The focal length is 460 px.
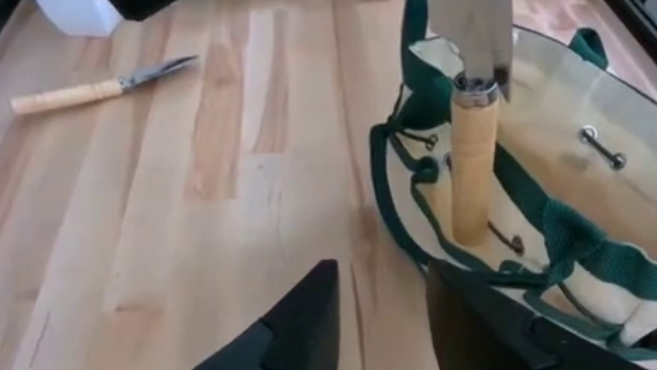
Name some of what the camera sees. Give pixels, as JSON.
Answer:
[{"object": "trowel", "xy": [477, 123]}]

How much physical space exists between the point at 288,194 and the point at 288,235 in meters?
0.040

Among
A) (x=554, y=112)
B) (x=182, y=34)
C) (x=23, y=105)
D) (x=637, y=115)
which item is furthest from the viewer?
(x=182, y=34)

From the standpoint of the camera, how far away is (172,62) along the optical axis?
1.568 ft

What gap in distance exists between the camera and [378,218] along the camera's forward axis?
362 millimetres

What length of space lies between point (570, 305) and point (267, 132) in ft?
0.979

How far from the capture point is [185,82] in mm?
468

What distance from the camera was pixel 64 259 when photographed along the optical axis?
0.339 meters

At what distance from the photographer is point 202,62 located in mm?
488

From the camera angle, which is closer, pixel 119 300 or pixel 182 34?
pixel 119 300

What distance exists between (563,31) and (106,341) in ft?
1.816

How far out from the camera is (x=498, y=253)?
22.0 cm

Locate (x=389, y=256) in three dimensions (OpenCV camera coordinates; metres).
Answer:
(0.046, 0.053, 0.339)

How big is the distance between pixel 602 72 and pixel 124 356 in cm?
34.0

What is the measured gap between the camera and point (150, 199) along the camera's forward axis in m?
0.374

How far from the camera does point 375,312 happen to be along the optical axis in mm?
311

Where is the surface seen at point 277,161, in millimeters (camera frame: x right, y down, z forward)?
(-44, -20, 400)

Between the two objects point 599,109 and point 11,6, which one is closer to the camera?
point 599,109
